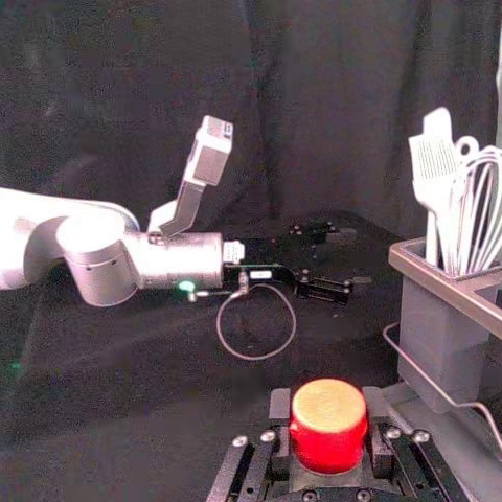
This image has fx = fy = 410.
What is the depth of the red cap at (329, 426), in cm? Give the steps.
True size ≈ 2.6 cm
Edges: (290, 426), (367, 426)
Apparent size = 367 - 290 = 77 px
Depth = focal length · true size / apparent size = 410 · 2.6 / 77 = 13.8 cm
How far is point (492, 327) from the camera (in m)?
0.23
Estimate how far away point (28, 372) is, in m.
0.46
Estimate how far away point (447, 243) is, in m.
0.29
